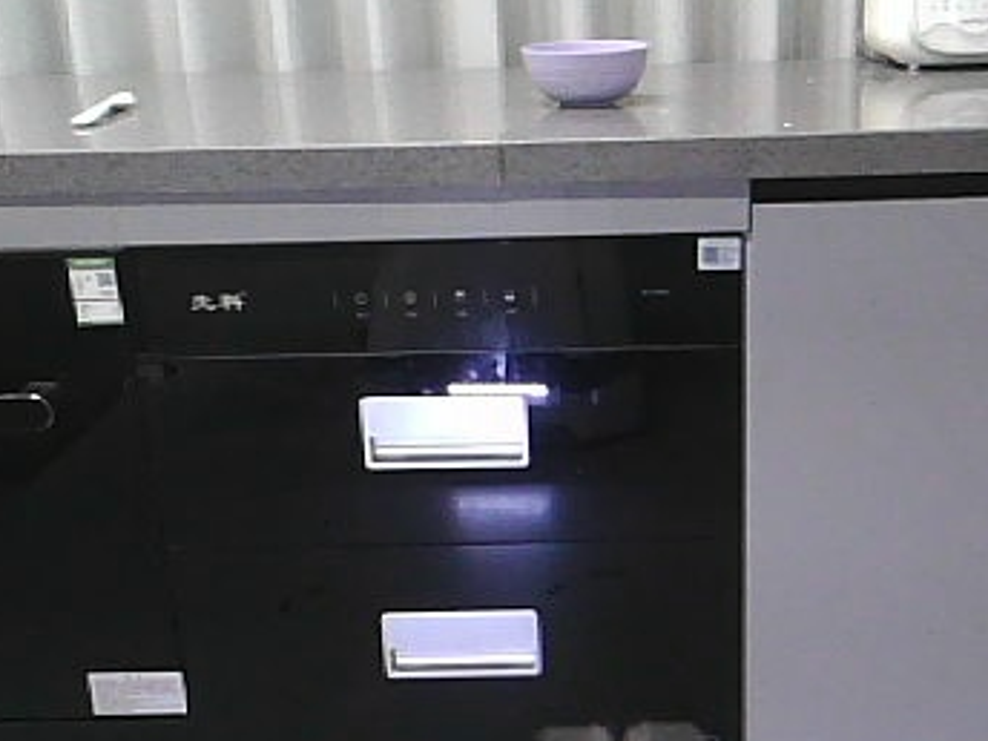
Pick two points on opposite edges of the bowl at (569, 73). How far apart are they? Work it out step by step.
Real span ≈ 11.3 cm
Edges: (529, 73), (641, 73)
Apparent span = 641 − 529 = 112 px
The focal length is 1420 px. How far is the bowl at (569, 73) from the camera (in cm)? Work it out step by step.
Distance from the camera = focal length × real span ÷ apparent span = 1420 × 11.3 ÷ 112 = 143.3 cm
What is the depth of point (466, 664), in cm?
148.9
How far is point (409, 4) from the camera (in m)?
1.862
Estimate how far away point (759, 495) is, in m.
1.405
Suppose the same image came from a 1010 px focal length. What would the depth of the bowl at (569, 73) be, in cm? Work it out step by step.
Distance from the camera = focal length × real span ÷ apparent span = 1010 × 11.3 ÷ 112 = 101.9 cm
